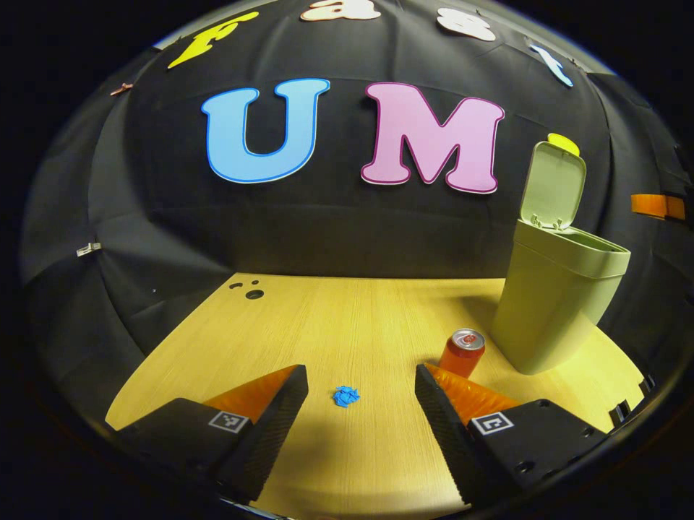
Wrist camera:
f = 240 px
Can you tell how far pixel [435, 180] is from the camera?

about 51.9 centimeters

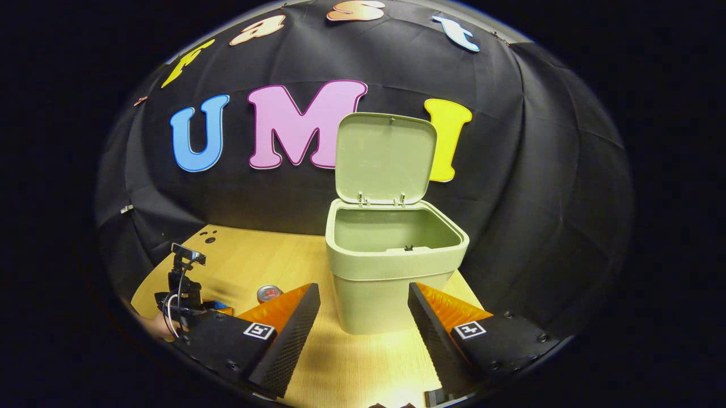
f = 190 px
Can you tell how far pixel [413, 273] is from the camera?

about 21.7 centimeters

